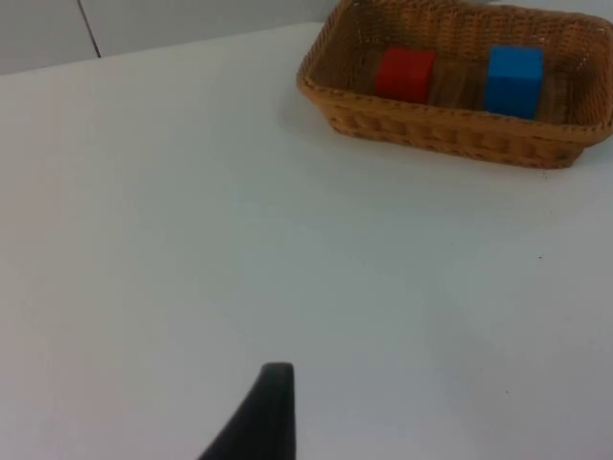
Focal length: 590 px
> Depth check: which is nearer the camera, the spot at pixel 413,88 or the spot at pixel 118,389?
Looking at the spot at pixel 413,88 and the spot at pixel 118,389, the camera sits closer to the spot at pixel 118,389.
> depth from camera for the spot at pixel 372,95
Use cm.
The distance between the lens and the spot at pixel 372,95 is 63.3 cm.
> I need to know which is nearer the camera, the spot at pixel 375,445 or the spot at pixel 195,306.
Between the spot at pixel 375,445 and the spot at pixel 195,306, the one closer to the camera is the spot at pixel 375,445.
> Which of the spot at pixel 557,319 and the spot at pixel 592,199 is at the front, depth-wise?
Out of the spot at pixel 557,319 and the spot at pixel 592,199, closest to the camera is the spot at pixel 557,319.
